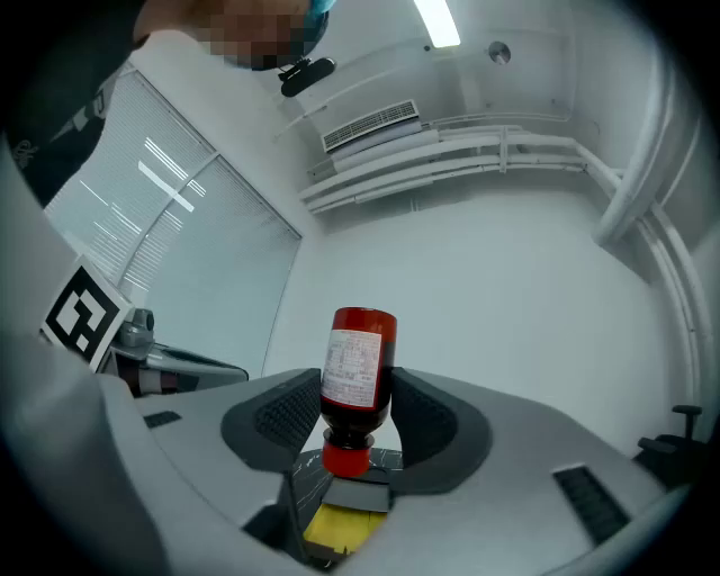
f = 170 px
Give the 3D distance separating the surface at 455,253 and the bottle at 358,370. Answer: about 1.38 meters
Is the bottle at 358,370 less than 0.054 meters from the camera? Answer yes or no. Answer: no
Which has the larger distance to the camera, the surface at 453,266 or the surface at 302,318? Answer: the surface at 302,318
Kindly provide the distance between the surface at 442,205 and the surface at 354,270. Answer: about 1.09 meters
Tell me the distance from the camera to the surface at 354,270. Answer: about 1.58 meters
